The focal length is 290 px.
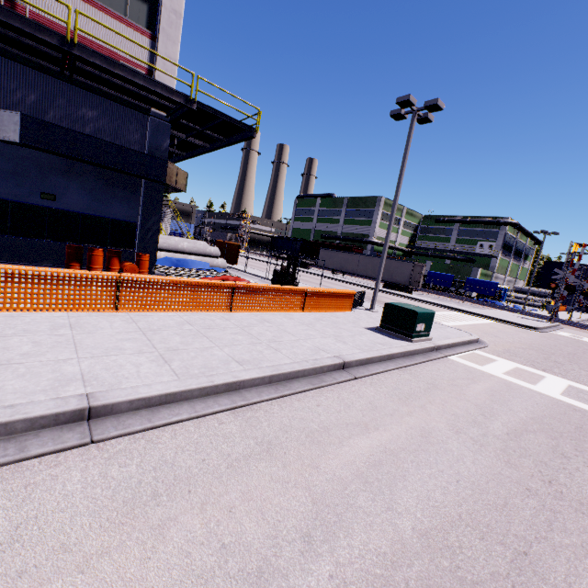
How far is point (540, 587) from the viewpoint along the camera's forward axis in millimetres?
2707

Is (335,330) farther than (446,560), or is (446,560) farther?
(335,330)

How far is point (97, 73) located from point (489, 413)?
1685 centimetres

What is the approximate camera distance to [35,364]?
445 centimetres

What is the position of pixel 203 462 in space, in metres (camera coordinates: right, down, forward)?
(-1.07, 1.99, 3.47)

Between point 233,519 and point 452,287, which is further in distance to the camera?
point 452,287

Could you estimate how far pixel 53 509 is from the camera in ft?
8.61

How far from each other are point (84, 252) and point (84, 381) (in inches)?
471

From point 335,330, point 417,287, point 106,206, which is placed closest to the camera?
point 335,330

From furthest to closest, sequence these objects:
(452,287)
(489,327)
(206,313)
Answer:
(452,287) → (489,327) → (206,313)

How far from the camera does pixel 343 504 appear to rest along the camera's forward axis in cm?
323

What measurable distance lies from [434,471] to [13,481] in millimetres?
4818

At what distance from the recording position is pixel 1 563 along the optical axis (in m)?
2.17

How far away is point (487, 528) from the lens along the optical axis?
3.25m

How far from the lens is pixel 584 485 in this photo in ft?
14.2

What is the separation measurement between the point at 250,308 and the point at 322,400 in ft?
19.8

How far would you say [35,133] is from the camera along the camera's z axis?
10750 millimetres

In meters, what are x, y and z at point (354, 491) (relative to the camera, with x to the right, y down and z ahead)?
(0.70, 2.31, 3.44)

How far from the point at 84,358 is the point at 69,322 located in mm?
2033

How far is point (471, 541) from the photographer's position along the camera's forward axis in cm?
306

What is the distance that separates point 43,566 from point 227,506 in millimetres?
1425

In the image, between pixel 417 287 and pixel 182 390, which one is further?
pixel 417 287

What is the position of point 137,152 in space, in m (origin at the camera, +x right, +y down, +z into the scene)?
(-6.86, -6.18, 12.88)
